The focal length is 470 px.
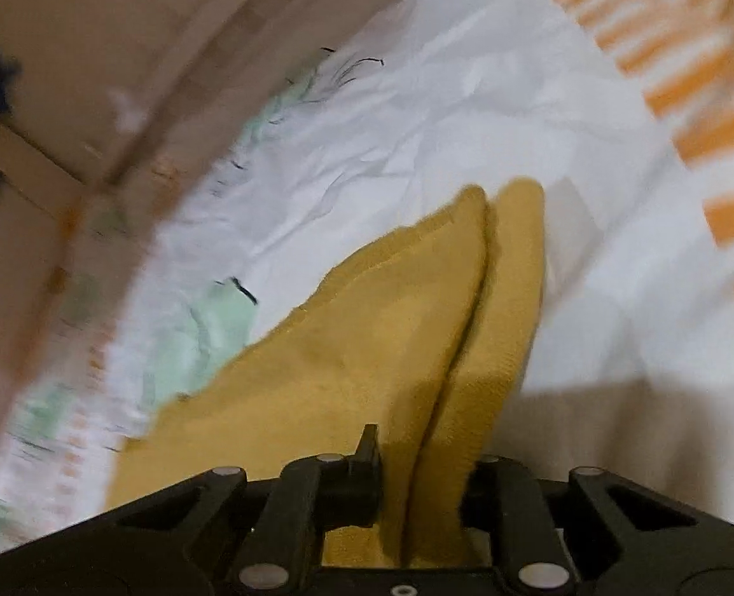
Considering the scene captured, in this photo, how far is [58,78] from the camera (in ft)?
3.12

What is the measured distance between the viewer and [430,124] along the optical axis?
0.26m

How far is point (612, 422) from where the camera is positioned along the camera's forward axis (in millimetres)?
110

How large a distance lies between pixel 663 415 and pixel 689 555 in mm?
60

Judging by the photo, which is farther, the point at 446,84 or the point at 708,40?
the point at 446,84

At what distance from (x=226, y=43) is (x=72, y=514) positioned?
3.028 feet

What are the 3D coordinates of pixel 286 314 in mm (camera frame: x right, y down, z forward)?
(-45, 9, 264)

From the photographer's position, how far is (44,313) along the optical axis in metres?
0.99

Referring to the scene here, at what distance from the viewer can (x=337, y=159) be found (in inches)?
13.27

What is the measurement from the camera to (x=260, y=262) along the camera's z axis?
12.97 inches

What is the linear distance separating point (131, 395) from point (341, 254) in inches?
13.97

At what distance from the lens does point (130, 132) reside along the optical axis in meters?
1.04

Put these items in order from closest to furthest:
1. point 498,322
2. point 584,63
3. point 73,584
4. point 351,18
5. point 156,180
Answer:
1. point 73,584
2. point 498,322
3. point 584,63
4. point 351,18
5. point 156,180

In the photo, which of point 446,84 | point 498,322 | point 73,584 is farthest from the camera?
point 446,84

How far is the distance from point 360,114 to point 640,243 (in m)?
0.28

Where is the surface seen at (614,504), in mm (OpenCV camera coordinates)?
(42, 35, 67)

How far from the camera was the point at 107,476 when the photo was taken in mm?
406

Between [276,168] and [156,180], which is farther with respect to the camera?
[156,180]

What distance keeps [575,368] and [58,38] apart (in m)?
1.30

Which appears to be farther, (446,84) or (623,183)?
(446,84)

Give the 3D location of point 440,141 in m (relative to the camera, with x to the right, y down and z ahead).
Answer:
(0.038, -0.085, 0.245)

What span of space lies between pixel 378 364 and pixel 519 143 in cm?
11.8

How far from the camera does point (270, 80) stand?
0.76 metres
